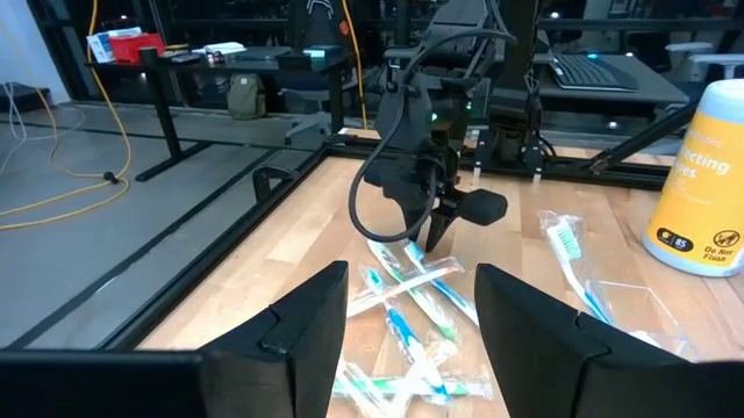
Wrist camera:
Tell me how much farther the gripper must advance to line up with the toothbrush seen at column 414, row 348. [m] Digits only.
0.211
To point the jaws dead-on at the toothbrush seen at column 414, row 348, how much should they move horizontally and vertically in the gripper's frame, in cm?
right: 2.8 / down: 20.2
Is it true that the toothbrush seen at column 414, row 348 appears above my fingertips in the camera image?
no
